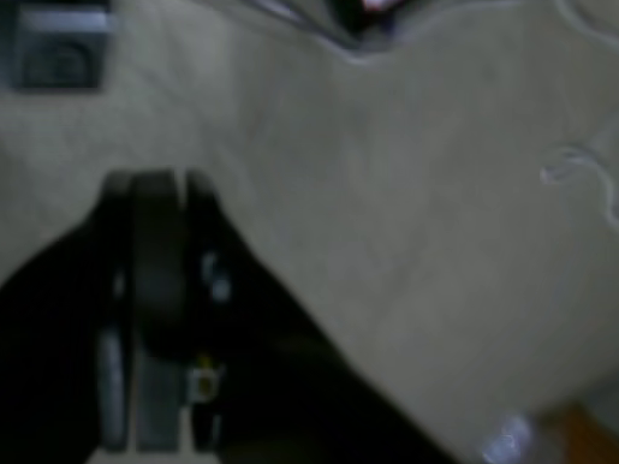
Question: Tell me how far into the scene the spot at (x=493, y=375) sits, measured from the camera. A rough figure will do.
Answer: The spot at (x=493, y=375) sits about 139 centimeters away.

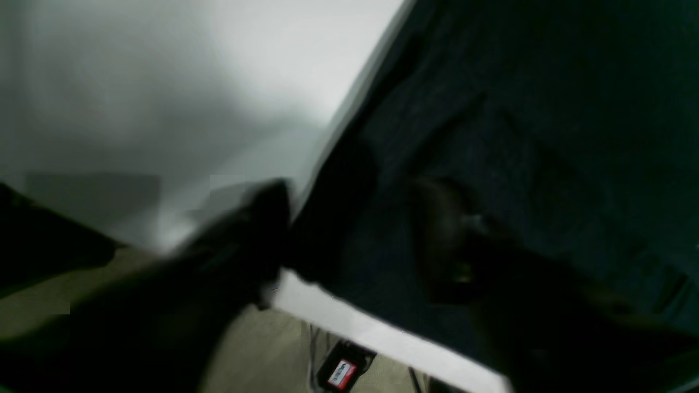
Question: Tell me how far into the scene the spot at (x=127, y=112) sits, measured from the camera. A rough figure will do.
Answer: The spot at (x=127, y=112) sits about 12 centimeters away.

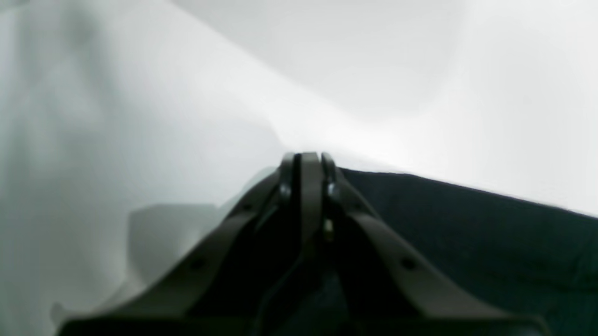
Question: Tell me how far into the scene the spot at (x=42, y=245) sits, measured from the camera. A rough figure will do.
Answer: The spot at (x=42, y=245) sits about 14 centimeters away.

